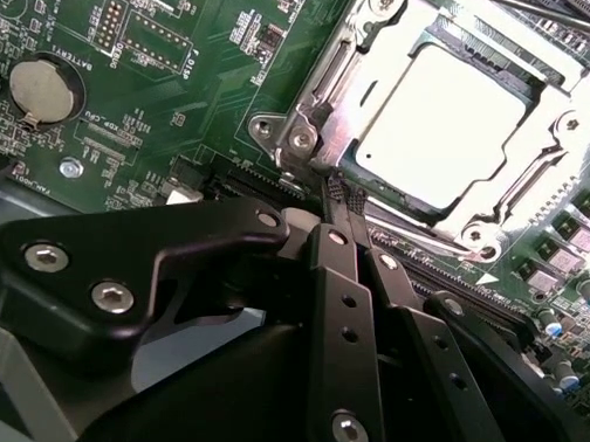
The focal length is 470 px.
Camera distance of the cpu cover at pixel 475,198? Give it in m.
0.154 m
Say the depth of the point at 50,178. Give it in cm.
16.6 cm
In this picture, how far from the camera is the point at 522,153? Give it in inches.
5.8 in
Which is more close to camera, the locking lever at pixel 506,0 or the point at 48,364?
the point at 48,364
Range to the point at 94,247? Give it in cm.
8.0 cm
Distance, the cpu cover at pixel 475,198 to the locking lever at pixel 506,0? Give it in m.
0.060 m
